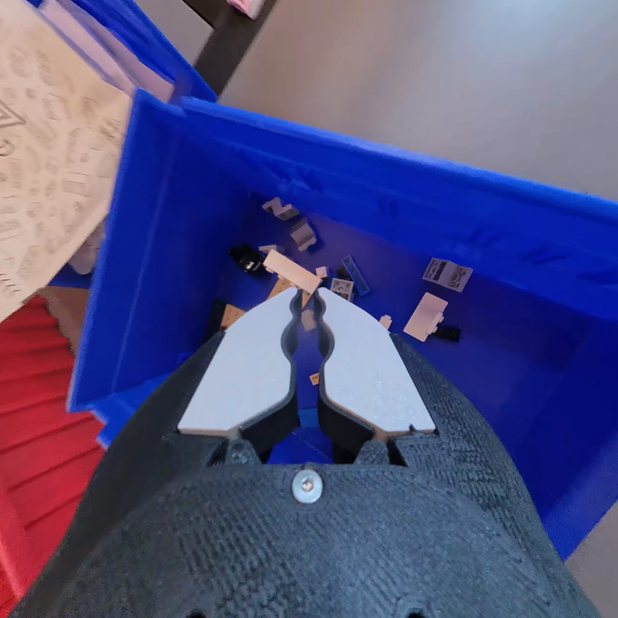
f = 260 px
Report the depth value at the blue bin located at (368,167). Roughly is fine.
11 centimeters
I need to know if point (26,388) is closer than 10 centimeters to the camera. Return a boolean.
False
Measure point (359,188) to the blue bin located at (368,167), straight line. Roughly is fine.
2 centimeters
